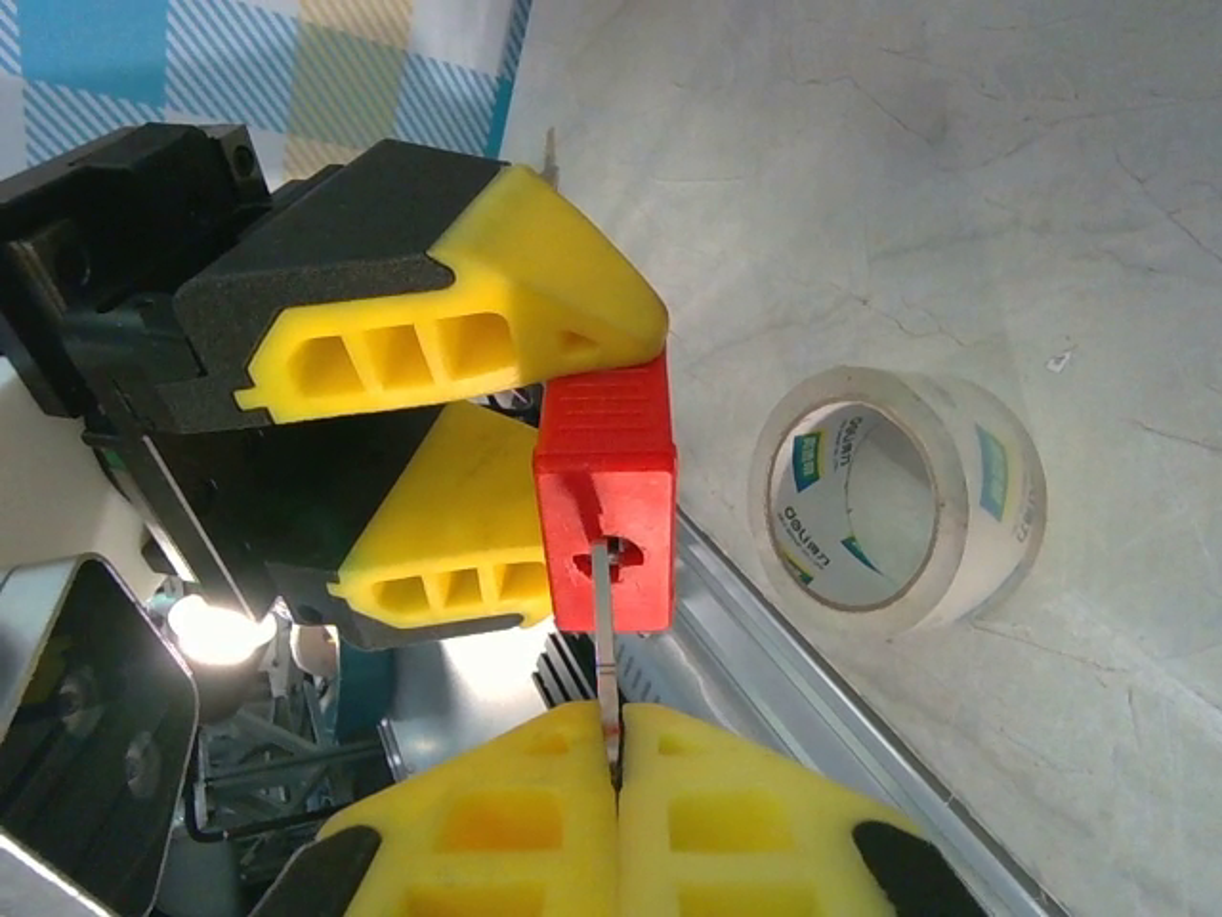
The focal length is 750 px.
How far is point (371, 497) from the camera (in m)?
0.16
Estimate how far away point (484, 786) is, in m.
0.07
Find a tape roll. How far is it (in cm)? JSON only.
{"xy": [898, 482], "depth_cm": 31.3}
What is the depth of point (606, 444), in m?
0.11
